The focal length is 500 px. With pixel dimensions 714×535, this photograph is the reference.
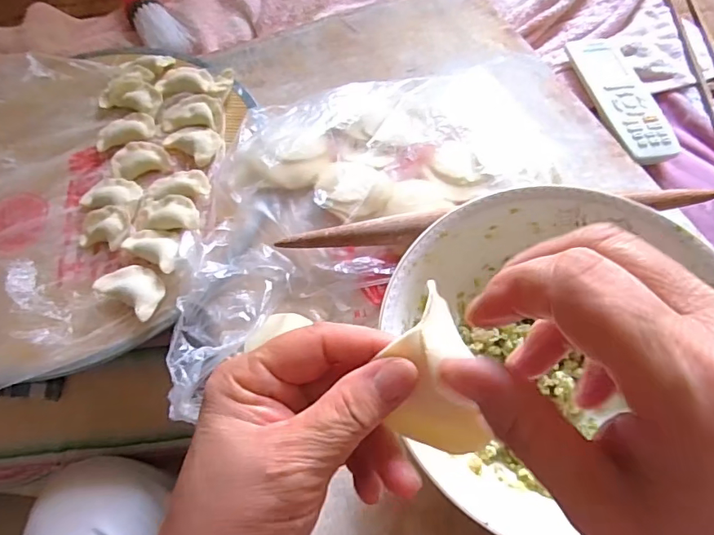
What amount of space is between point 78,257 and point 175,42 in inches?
11.07

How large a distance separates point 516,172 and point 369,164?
4.81 inches

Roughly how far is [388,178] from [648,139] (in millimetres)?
238

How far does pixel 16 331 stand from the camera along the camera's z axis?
375 mm

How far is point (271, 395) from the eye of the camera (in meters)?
0.191

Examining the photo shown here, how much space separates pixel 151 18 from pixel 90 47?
0.247 ft

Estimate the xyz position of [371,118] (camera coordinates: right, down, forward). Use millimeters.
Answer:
(13, -136, 456)

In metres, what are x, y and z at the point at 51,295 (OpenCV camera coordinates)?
(-0.245, 0.023, 0.400)

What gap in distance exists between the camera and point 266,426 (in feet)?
0.597

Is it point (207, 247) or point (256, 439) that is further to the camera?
point (207, 247)

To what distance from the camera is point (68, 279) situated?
0.411 metres

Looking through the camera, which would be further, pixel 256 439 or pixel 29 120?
pixel 29 120

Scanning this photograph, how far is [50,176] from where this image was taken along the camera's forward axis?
46.6 cm

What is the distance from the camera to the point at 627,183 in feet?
1.411

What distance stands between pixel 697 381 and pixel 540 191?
248 mm

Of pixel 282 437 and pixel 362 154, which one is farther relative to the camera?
pixel 362 154

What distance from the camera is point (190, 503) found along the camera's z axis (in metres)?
0.173

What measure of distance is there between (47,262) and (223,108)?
20.9 cm

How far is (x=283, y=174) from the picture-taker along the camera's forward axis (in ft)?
1.421

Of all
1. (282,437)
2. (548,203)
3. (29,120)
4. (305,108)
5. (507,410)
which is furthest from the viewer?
(29,120)

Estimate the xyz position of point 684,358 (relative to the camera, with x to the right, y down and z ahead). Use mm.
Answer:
(76, 21, 116)

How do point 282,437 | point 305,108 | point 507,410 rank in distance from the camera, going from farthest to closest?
point 305,108, point 282,437, point 507,410

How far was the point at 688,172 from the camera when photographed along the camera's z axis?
0.464 meters
